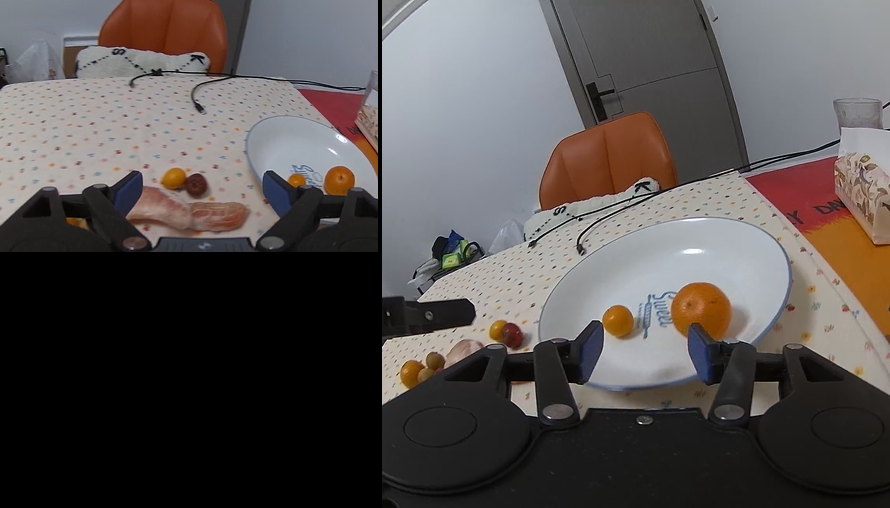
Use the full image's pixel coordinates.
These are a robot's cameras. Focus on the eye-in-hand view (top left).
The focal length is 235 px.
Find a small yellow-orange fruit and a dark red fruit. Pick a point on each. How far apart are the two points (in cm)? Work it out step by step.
Small yellow-orange fruit: at (173, 178), depth ≈ 25.3 cm
Dark red fruit: at (196, 185), depth ≈ 24.9 cm
Offset in the image plane ≈ 2.6 cm
Depth offset = 25.3 - 24.9 = 0.4 cm
Distance = √(offset in the image plane² + depth offset²) = √(2.6² + 0.4²) = 2.6 cm
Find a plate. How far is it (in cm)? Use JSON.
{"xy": [285, 142], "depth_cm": 34.9}
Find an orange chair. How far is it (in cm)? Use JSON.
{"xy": [164, 34], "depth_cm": 85.0}
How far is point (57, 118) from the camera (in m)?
0.331
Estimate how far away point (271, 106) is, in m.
0.478
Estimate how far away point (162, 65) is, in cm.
76.8
